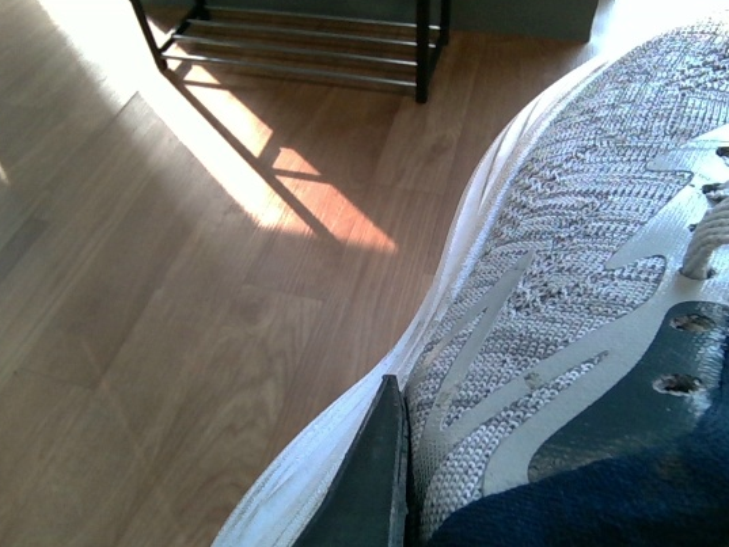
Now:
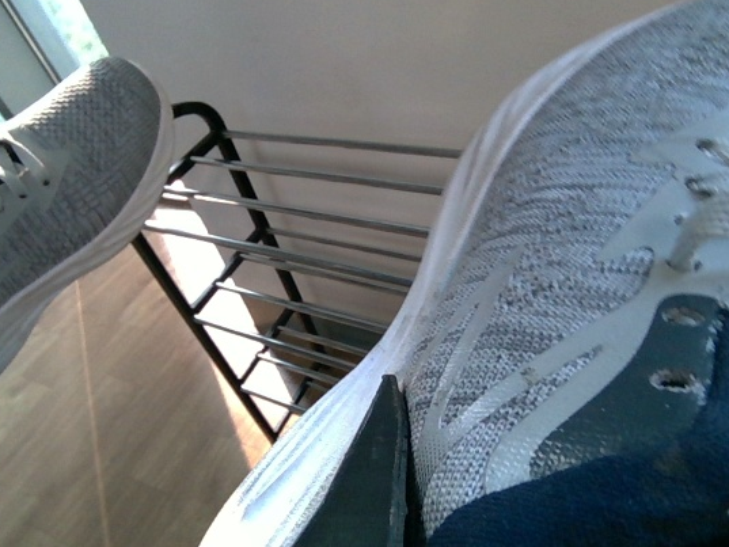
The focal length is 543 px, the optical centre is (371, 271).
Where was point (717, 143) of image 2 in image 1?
moved
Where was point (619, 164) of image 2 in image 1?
moved
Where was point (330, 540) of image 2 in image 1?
on the gripper
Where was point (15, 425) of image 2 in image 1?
out of view
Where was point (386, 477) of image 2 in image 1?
on the gripper
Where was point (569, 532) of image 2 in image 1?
on the gripper
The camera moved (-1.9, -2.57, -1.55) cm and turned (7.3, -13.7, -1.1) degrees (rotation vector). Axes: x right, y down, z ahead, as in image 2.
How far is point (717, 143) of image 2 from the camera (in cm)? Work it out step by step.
Match in image 1: it moved, so can't triangulate
Depth by eye: about 10.5 cm
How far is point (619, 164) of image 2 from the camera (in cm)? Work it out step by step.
Match in image 1: it moved, so can't triangulate
Depth by eye: about 11.0 cm
